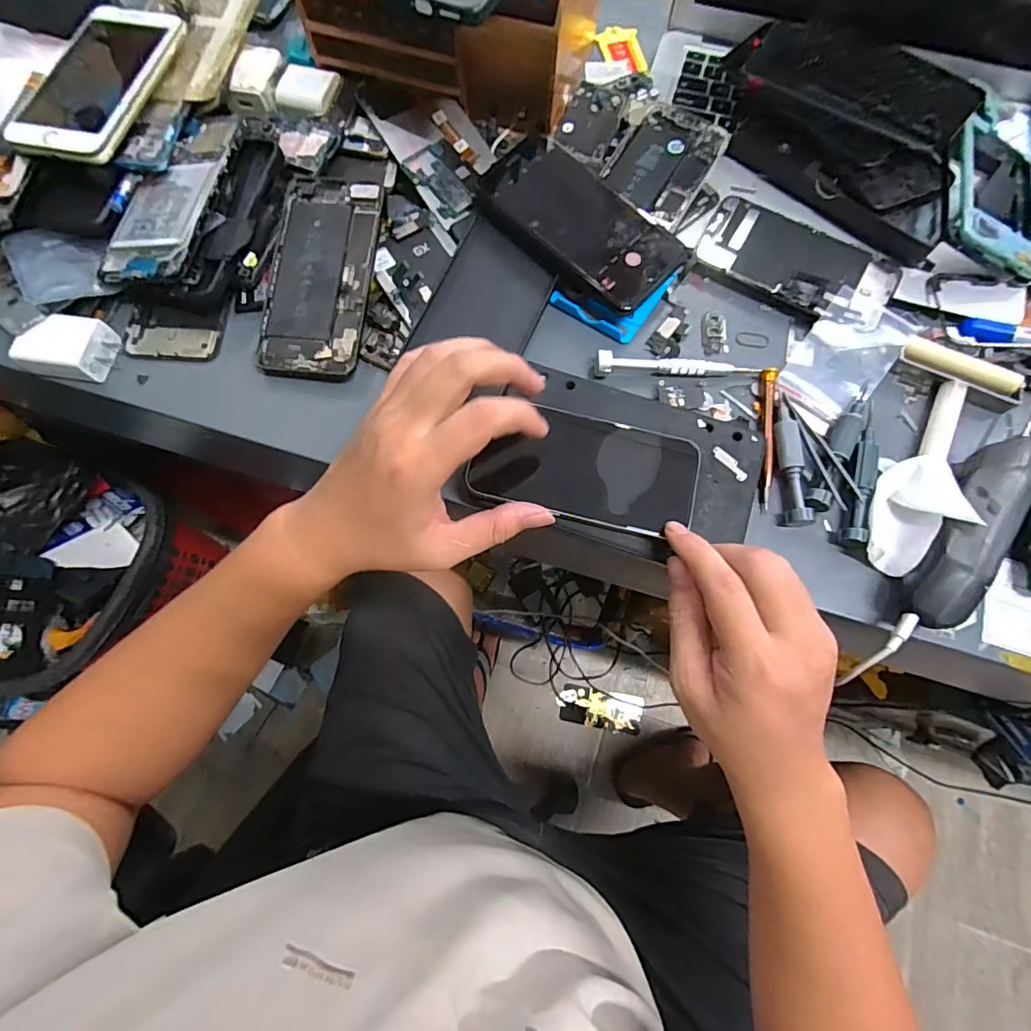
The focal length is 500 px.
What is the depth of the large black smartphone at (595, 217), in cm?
37.4
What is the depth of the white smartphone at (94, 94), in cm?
38.3
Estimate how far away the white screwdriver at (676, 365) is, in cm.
36.3
